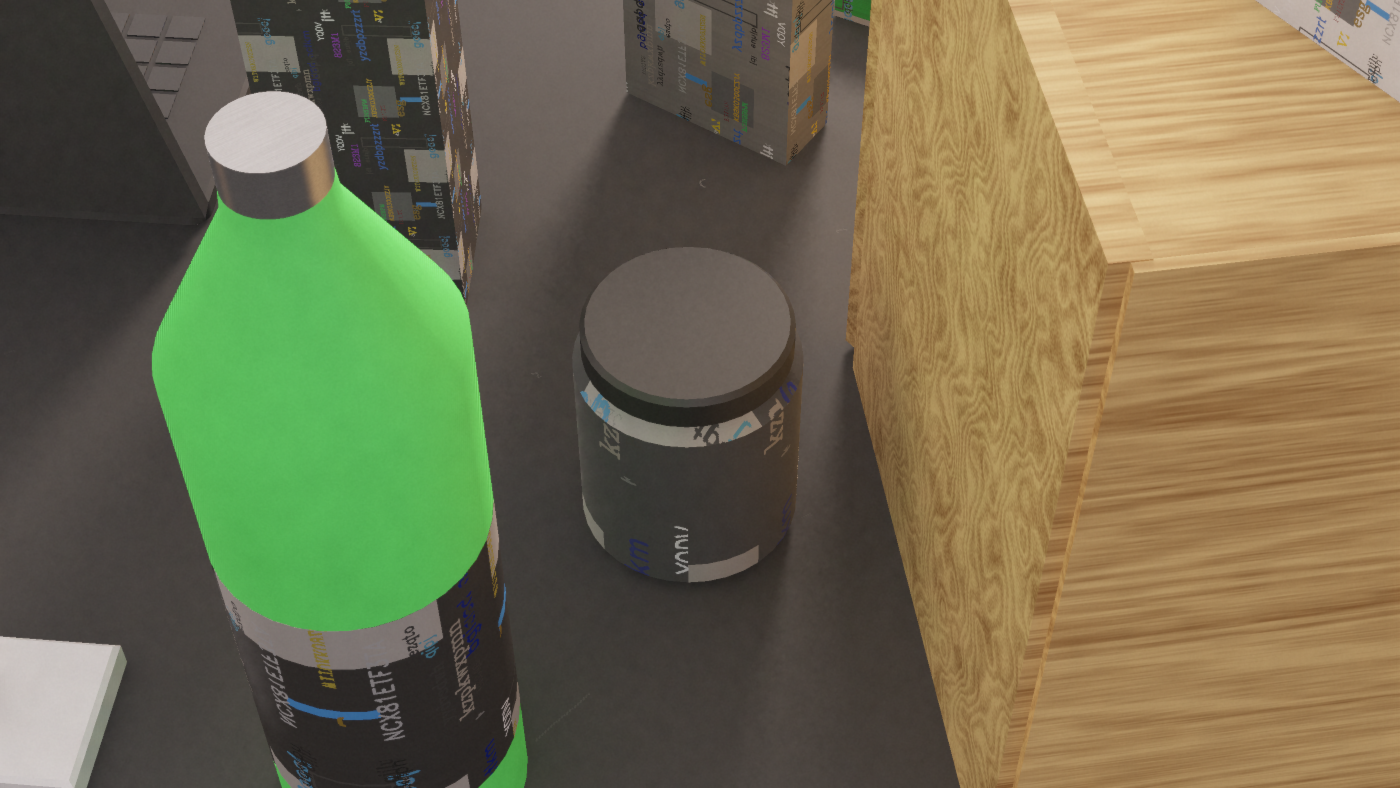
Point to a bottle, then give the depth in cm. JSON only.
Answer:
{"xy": [340, 472], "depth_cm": 54.4}

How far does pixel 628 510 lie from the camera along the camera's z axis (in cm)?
76.6

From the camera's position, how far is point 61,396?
0.861m

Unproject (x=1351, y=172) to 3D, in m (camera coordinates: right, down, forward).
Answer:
(0.162, -0.055, 0.509)

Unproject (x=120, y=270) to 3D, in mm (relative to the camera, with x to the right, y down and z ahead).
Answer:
(-257, -55, 908)

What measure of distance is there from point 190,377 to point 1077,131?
0.240 m

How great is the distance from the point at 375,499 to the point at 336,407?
0.112ft

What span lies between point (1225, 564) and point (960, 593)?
0.129 meters

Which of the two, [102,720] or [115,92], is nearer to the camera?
[102,720]

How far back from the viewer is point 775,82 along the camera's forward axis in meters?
0.916

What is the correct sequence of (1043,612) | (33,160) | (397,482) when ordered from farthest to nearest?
(33,160) → (1043,612) → (397,482)

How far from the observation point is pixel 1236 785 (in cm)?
69.4

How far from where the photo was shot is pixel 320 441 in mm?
537

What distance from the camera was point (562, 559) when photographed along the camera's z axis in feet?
2.641

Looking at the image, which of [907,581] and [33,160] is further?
[33,160]

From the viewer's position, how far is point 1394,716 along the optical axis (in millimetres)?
673

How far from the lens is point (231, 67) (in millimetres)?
979

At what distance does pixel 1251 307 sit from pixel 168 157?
521 millimetres
